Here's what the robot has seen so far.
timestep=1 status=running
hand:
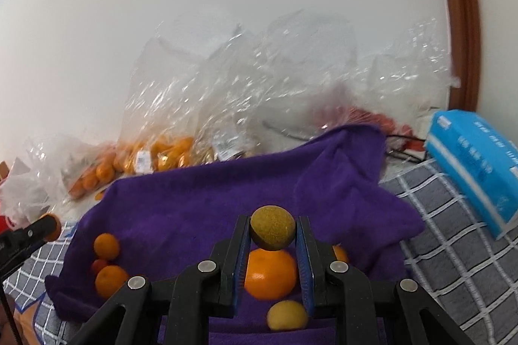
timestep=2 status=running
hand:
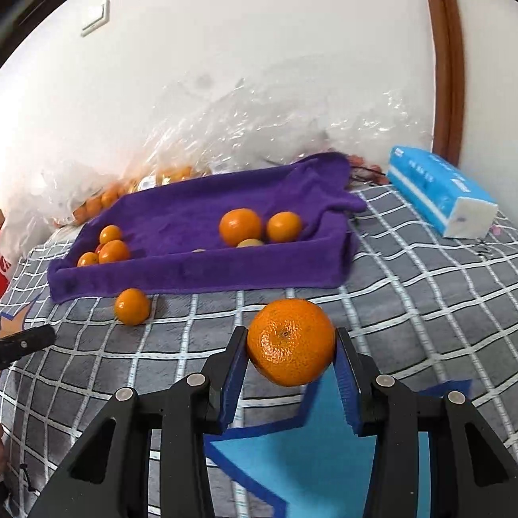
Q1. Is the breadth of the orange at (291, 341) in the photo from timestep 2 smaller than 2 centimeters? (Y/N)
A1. N

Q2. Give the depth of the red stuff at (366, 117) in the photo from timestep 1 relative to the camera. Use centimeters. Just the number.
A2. 31.7

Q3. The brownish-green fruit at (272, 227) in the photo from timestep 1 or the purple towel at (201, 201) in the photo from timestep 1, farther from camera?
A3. purple towel

